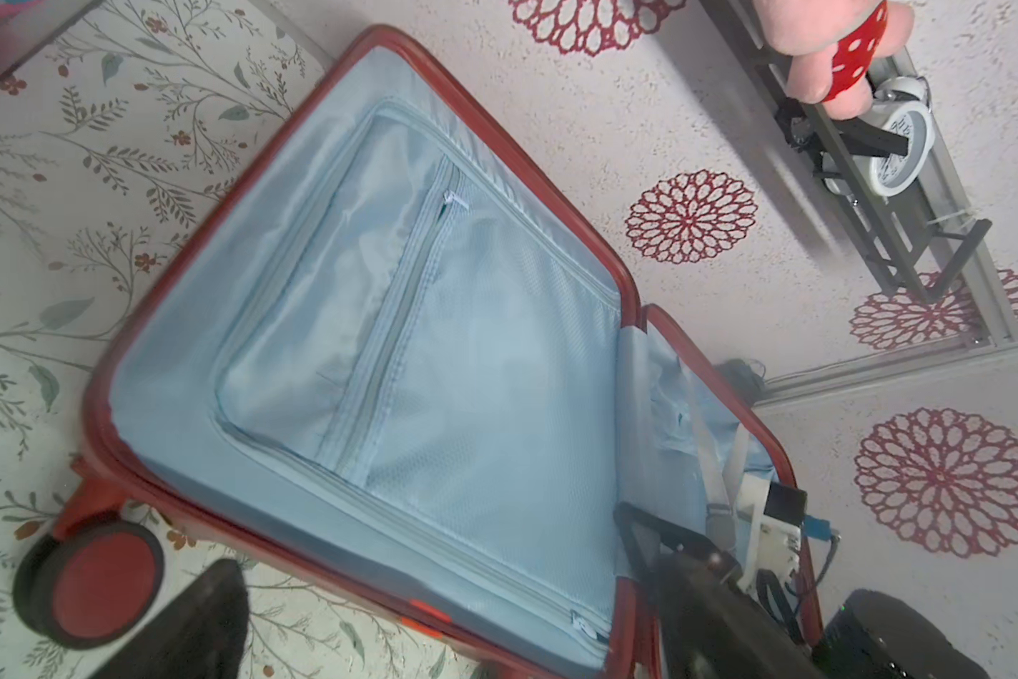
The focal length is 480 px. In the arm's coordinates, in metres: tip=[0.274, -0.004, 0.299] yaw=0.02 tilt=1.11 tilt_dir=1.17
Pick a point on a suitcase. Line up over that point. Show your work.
Suitcase: at (392, 388)
Going straight down, the gripper lands at: (166, 582)
Offset right in the picture ≈ 0.085 m
Offset up in the picture ≈ 0.105 m
Picture right, in the arm's axes = (cos(yaw), sin(yaw)) = (cos(0.02), sin(0.02)) = (1.000, 0.020)
Picture up, in the arm's axes = (-sin(yaw), cos(yaw)) = (-0.020, 1.000)
Move = offset right × picture right + offset up × picture up = 0.085 × (1.000, 0.020) + 0.105 × (-0.020, 1.000) = (0.083, 0.107) m
Target = tip + move = (0.274, -0.004) + (0.083, 0.107) = (0.357, 0.103) m
Length of the move = √(0.083² + 0.107²) = 0.135 m
Lined up to begin with (within 0.02 m)? 0.135 ≥ 0.02, so no
